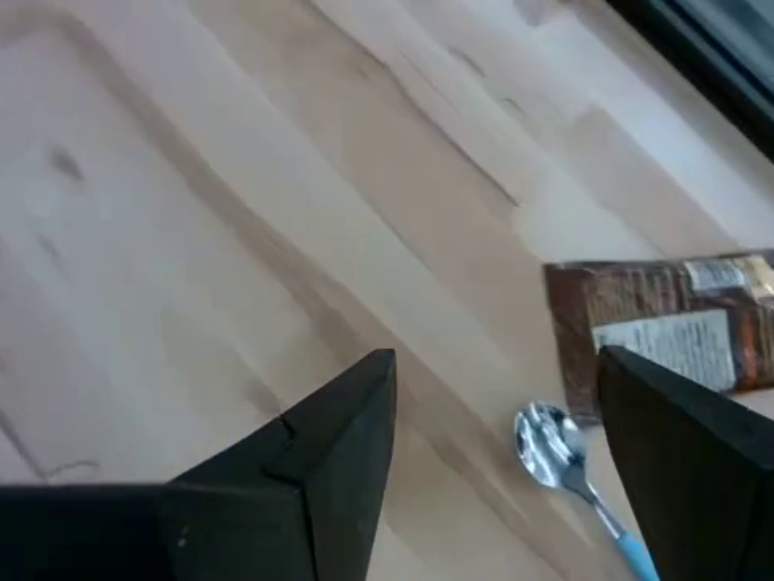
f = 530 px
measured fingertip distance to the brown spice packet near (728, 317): 0.182m
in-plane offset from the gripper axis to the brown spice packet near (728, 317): 0.117m to the right, 0.045m down
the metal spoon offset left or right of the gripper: 0.031m to the right
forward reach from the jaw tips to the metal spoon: 0.108m
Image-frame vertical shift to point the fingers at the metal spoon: Down
